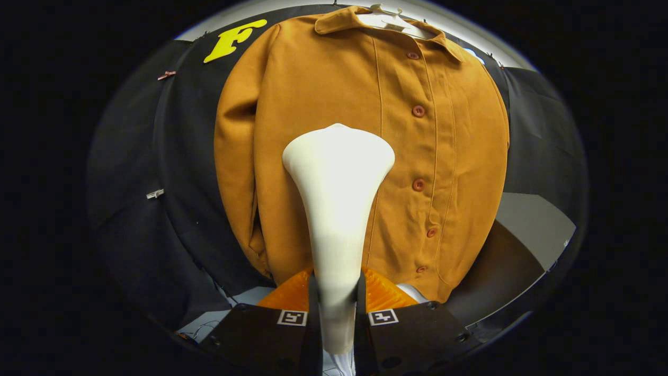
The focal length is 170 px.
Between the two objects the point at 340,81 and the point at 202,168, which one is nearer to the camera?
the point at 340,81

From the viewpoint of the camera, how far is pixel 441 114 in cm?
15.6

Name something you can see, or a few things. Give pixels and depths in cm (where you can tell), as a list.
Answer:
- mustard-brown buttoned shirt (367, 103): 15.9 cm
- white hanger (390, 19)
- white garment steamer (338, 199): 11.8 cm

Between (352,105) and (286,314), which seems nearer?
(286,314)

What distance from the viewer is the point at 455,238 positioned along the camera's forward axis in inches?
7.77

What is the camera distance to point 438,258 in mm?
207

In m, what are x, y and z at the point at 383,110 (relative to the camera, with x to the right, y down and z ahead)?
(0.052, -0.094, 0.161)

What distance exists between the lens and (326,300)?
0.332ft

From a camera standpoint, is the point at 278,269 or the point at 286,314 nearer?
the point at 286,314

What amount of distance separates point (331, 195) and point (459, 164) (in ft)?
0.564

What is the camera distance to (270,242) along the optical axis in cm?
18.7

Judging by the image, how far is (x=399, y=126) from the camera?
0.541 ft

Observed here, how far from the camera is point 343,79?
5.88 inches

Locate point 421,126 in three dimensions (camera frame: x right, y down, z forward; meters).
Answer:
(0.095, -0.079, 0.162)

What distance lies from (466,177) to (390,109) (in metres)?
0.138

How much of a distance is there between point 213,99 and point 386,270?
774 millimetres

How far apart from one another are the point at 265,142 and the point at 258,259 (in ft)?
0.703

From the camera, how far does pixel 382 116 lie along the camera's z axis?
16.3 cm
